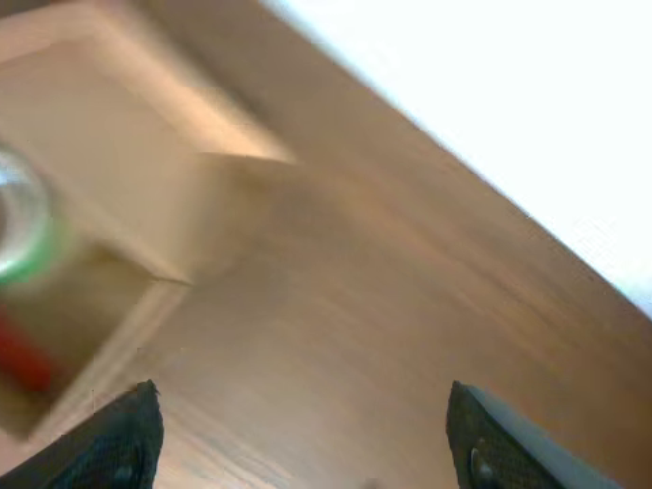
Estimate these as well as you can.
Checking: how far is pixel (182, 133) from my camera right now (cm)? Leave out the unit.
43.2

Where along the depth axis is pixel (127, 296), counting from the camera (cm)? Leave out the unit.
38.9

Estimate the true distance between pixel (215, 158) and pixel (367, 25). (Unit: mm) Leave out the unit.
201

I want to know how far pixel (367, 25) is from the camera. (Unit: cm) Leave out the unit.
43.8

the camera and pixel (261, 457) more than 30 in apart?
nope

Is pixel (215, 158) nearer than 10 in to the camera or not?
nope

